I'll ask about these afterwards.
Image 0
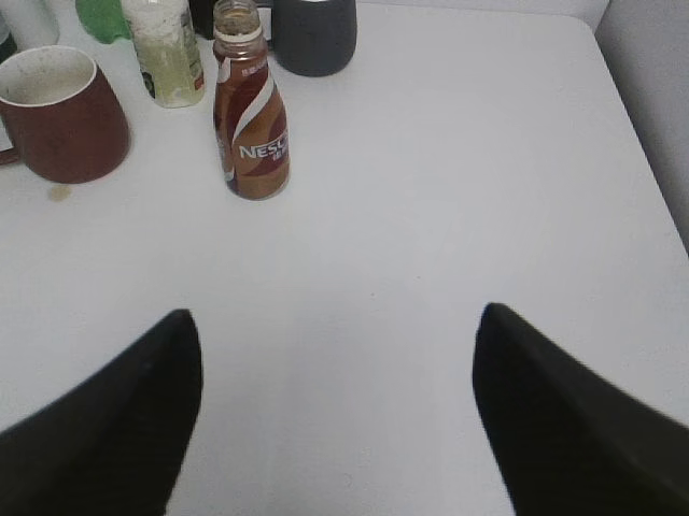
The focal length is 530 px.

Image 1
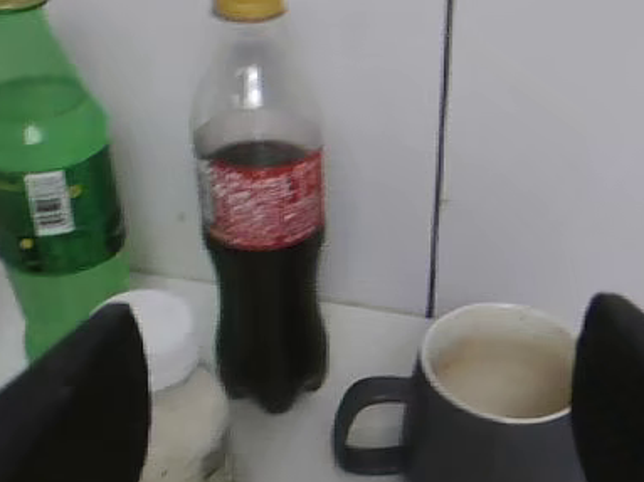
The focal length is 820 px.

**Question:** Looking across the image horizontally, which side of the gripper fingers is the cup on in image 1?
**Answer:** Right.

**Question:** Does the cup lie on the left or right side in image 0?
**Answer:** Left.

